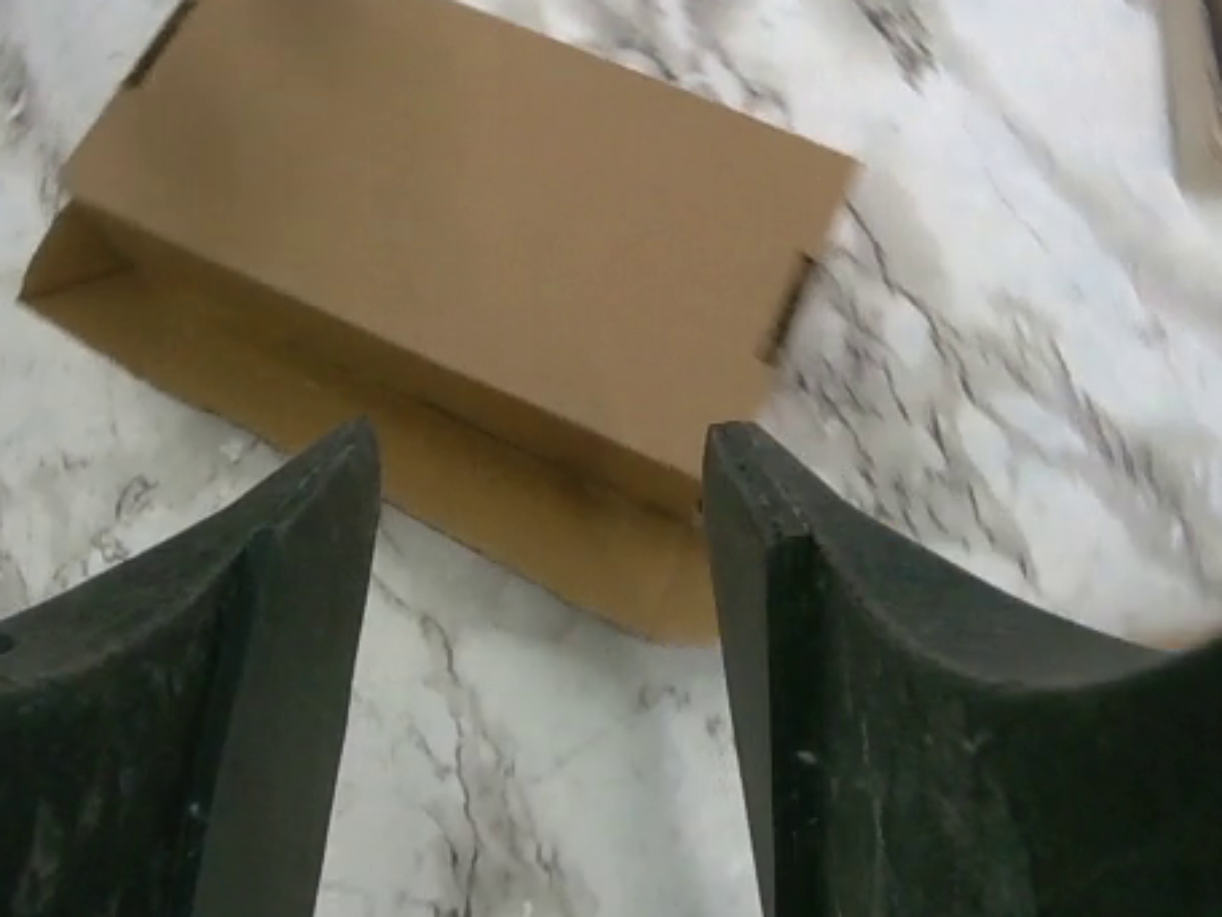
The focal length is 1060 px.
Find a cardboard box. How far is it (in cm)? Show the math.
Location: (360, 197)
Opposite edges: (88, 134), (761, 402)
Apparent size = √((761 - 88)² + (402 - 134)²) = 724 px
True size ≈ 17.9 cm
Distance = focal length × true size / apparent size = 1060 × 17.9 / 724 = 26.2 cm
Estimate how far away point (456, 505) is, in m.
0.27
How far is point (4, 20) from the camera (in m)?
0.34
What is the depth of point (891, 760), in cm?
6.7
